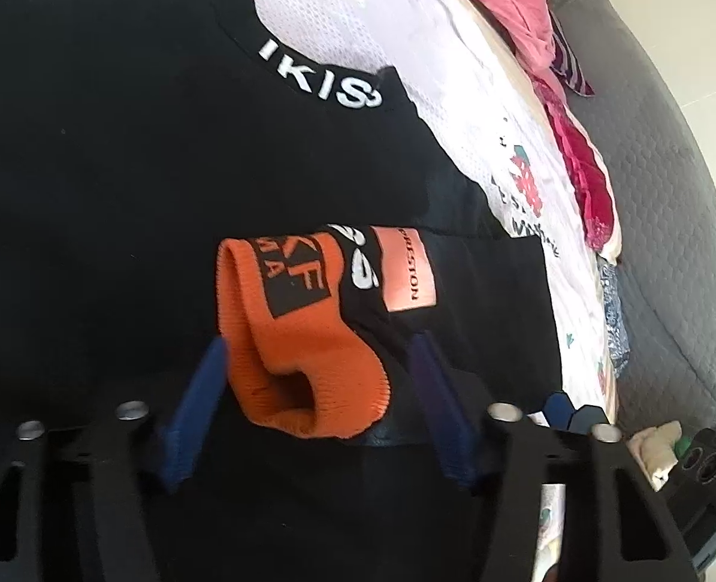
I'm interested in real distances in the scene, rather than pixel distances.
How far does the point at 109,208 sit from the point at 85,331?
1.56 inches

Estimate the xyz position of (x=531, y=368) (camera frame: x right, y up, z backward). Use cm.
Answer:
(14.6, -6.7, -28.2)

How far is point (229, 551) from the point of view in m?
0.10

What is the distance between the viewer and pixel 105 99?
0.09 metres

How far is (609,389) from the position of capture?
0.79 m

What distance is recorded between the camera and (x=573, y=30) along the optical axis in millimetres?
1256

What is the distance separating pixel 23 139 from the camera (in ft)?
0.23

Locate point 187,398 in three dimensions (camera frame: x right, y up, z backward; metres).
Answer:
(-0.040, -0.027, -0.080)

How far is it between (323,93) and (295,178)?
0.213 feet

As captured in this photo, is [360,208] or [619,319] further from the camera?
[619,319]

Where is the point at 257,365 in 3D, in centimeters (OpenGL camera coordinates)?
(-3.6, -2.8, -12.9)

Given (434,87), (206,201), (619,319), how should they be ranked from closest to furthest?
1. (206,201)
2. (434,87)
3. (619,319)

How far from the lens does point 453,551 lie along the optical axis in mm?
182

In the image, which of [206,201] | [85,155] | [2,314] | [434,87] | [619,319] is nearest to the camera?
[2,314]

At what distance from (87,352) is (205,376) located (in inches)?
1.45

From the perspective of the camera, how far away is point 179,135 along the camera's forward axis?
0.384 feet

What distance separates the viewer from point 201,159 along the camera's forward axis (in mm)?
124

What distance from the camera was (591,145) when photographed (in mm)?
991

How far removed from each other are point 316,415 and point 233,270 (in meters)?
0.06

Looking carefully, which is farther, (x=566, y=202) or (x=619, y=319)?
(x=619, y=319)

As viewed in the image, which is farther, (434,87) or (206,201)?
(434,87)

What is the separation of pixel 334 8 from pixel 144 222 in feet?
0.76

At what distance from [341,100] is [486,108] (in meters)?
0.33
